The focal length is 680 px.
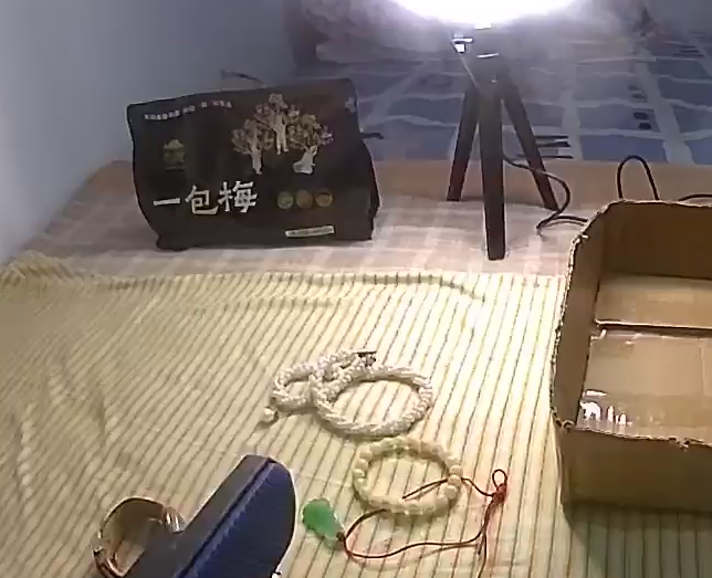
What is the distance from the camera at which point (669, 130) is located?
86.0 cm

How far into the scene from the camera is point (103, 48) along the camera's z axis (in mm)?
847

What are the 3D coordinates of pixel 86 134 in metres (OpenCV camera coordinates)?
(-0.368, -0.192, 0.840)

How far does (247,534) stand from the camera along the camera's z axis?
9.8 cm

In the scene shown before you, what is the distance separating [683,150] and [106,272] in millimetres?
694

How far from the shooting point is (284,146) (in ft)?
2.024

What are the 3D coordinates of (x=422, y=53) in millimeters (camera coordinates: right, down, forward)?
(118, -469, 1307)

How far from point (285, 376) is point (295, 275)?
13.2cm

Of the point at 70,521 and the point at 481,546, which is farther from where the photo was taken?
the point at 70,521

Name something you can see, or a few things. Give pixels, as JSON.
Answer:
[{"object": "coiled white bead necklace", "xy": [356, 387]}, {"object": "cream bead bracelet", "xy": [406, 475]}, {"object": "red cord", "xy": [381, 556]}]

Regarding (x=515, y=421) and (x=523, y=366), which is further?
(x=523, y=366)

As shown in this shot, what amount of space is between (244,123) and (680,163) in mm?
512

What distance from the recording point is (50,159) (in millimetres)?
780

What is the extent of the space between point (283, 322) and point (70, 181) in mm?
460

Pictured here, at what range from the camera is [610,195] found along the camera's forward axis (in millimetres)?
658

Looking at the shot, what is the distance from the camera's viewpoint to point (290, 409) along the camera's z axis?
1.462ft

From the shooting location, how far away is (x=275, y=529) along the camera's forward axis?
4.21 inches

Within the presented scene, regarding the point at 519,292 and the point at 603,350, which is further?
the point at 519,292
